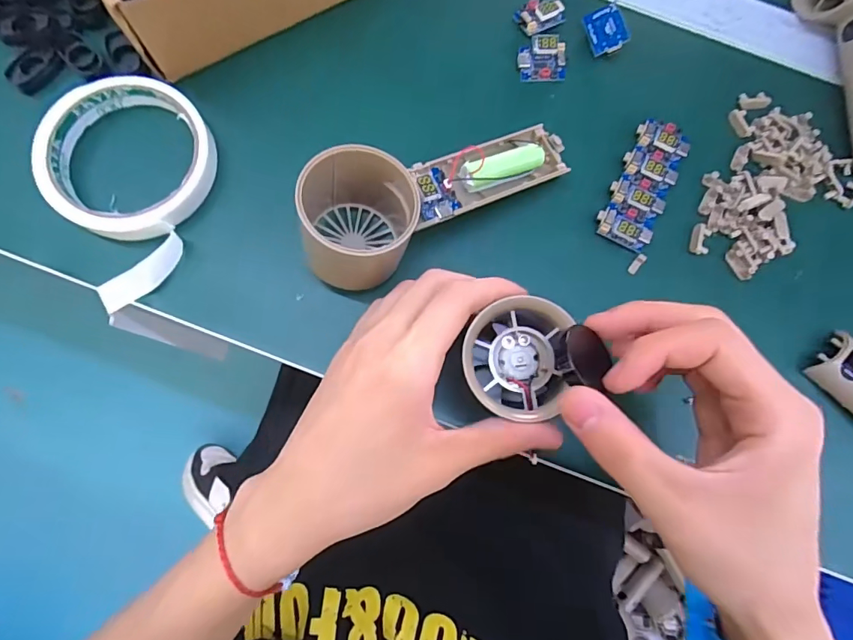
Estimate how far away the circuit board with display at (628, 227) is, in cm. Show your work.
Edge pixels: (597, 215), (650, 241)
Real span ≈ 3.5 cm
Span in the image = sqrt((650 - 597)^2 + (241 - 215)^2) = 59 px
Focal length ≈ 470 px
Distance from the camera = focal length * real span / span in the image = 470 * 3.5 / 59 = 27.9 cm
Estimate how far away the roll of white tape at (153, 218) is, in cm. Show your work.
Edge pixels: (64, 94), (167, 278)
Real span ≈ 11.9 cm
Span in the image = sqrt((167 - 64)^2 + (278 - 94)^2) = 211 px
Distance from the camera = focal length * real span / span in the image = 470 * 11.9 / 211 = 26.5 cm
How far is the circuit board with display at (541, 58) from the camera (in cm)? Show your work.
Edge pixels: (516, 58), (566, 58)
Real span ≈ 3.1 cm
Span in the image = 566 - 516 = 50 px
Distance from the camera = focal length * real span / span in the image = 470 * 3.1 / 50 = 29.1 cm
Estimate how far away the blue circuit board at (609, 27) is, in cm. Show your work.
Edge pixels: (598, 9), (615, 52)
Real span ≈ 2.9 cm
Span in the image = sqrt((615 - 598)^2 + (52 - 9)^2) = 46 px
Distance from the camera = focal length * real span / span in the image = 470 * 2.9 / 46 = 29.6 cm
